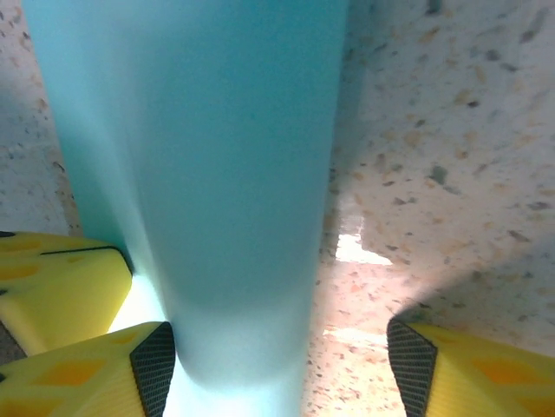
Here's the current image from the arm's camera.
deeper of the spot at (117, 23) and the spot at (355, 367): the spot at (355, 367)
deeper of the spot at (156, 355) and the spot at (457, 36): the spot at (156, 355)
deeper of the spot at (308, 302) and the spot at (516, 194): the spot at (308, 302)
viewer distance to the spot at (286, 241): 8.6 centimetres
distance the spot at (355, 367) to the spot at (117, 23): 11.1 centimetres
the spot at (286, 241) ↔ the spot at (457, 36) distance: 5.5 centimetres
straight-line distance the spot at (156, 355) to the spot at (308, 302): 4.2 centimetres
